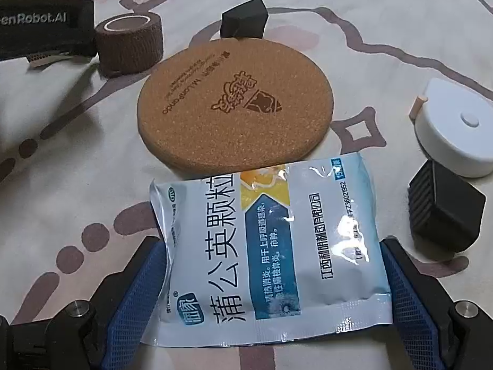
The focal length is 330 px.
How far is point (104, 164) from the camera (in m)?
0.136
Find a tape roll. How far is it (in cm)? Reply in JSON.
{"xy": [128, 40], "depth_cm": 16.4}
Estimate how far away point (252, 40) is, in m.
0.185
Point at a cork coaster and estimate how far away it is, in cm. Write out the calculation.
Location: (225, 104)
Edges: (138, 120), (330, 88)
Size in the image = √((330 − 138)² + (120 − 88)²) = 195 px
True size ≈ 9.4 cm
Depth = focal length × true size / size in the image = 330 × 9.4 / 195 = 15.9 cm
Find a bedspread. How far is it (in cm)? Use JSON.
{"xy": [390, 6], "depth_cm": 24.0}
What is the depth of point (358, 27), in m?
0.213
